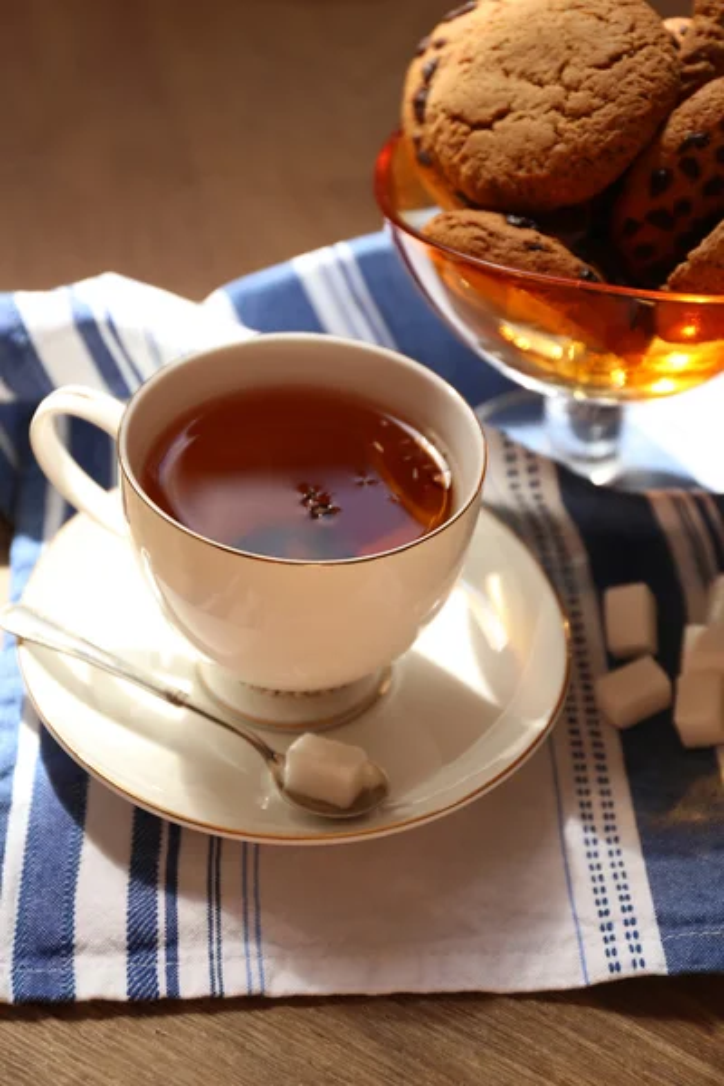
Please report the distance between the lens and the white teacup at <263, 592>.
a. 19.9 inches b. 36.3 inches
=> a
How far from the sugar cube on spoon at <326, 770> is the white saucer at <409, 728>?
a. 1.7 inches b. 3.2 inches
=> a
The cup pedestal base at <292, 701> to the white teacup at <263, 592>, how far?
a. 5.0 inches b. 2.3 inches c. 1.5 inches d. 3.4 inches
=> b
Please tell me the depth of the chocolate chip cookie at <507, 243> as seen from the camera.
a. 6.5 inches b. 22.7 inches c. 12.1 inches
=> b
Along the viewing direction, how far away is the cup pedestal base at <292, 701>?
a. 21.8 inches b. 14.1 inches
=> a
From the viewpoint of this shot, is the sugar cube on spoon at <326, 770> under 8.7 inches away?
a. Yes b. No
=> b
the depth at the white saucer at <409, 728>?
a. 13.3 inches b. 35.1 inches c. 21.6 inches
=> c
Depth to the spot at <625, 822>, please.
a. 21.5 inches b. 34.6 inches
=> a
